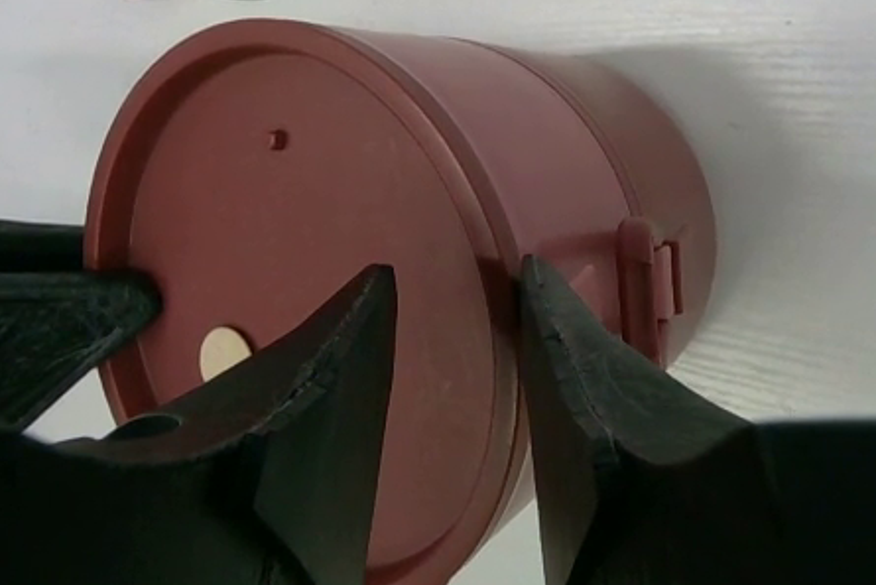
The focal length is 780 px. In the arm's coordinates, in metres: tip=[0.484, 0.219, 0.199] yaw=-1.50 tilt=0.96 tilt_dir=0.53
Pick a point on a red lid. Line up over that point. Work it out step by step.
Red lid: at (272, 162)
Spot straight below the gripper: (482, 273)
Error right in the image: about -0.065 m
Error up in the image: about 0.023 m
Image right, in the arm's axes = (cos(yaw), sin(yaw)) = (cos(-1.50), sin(-1.50)) = (0.071, -0.997)
Image up, in the arm's axes = (-sin(yaw), cos(yaw)) = (0.997, 0.071)
Move = error right * image right + error up * image up = -0.065 * (0.071, -0.997) + 0.023 * (0.997, 0.071) = (0.018, 0.066) m
Target = tip + move = (0.484, 0.219) + (0.018, 0.066) = (0.502, 0.285) m
Distance to move = sqrt(0.018^2 + 0.066^2) = 0.068 m
Lined up already (within 0.02 m)? 0.068 >= 0.02, so no
